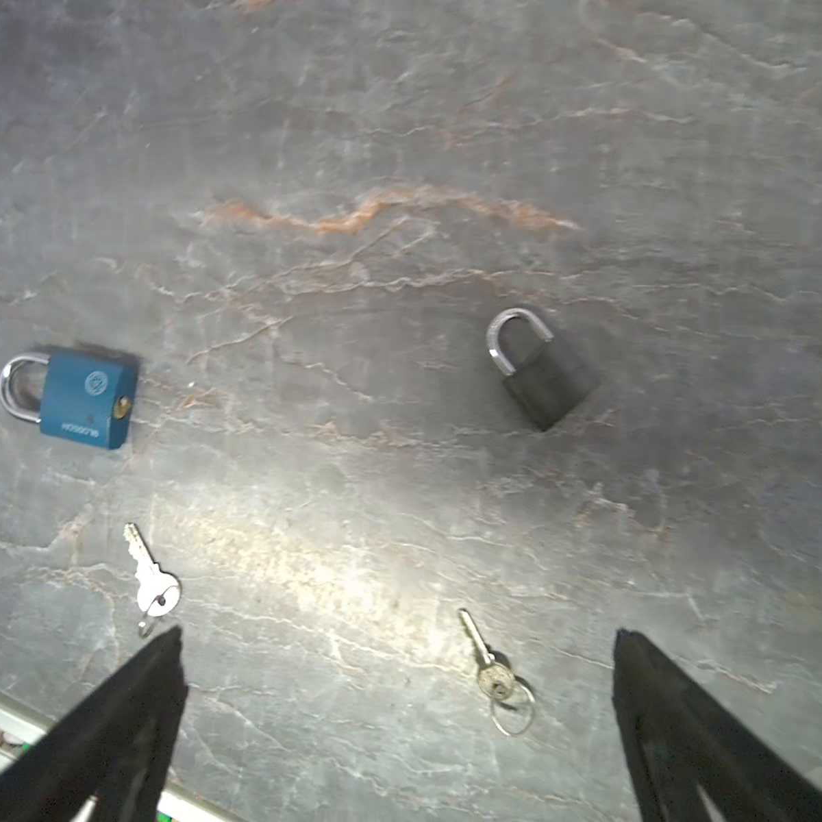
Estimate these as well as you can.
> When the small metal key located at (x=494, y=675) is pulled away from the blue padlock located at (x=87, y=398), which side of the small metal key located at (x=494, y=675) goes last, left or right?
Left
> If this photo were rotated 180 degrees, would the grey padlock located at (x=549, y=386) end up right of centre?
No
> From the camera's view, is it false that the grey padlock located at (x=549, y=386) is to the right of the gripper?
No
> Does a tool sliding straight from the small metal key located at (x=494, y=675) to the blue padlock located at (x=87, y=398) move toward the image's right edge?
No
